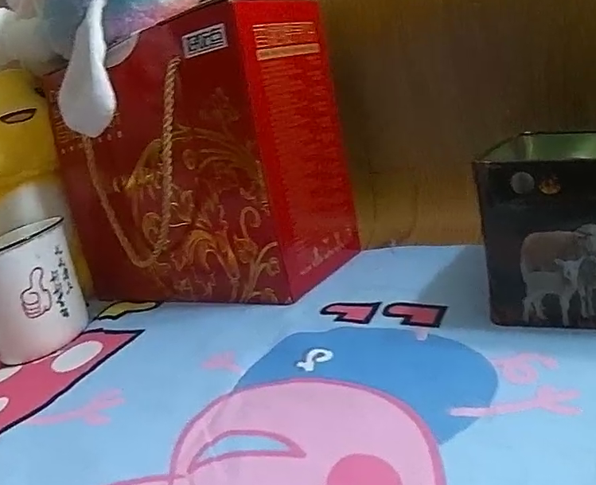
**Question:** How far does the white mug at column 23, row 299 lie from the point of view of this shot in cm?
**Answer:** around 38.8 cm

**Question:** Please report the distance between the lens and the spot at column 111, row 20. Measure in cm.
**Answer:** around 37.5 cm

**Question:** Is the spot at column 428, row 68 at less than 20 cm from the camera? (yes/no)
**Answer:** no

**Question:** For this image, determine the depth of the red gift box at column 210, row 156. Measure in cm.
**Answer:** around 37.7 cm

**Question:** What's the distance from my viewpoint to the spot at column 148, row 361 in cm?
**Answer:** around 34.1 cm

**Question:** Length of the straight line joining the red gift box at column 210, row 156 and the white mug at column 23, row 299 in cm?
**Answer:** around 16.5 cm

